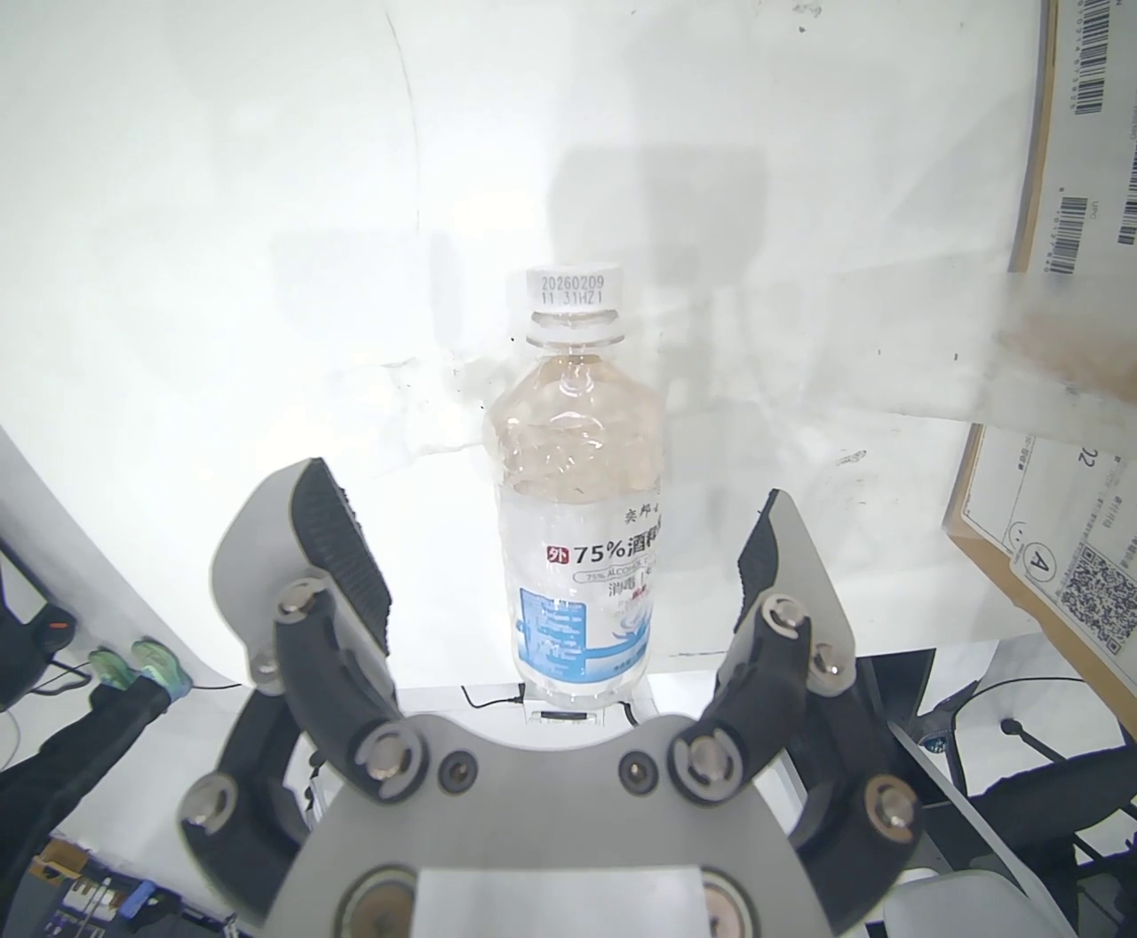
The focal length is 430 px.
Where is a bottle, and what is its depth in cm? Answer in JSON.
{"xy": [574, 438], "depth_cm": 13.2}
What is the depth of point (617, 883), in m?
0.05
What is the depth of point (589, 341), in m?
0.13
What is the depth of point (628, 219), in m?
0.15
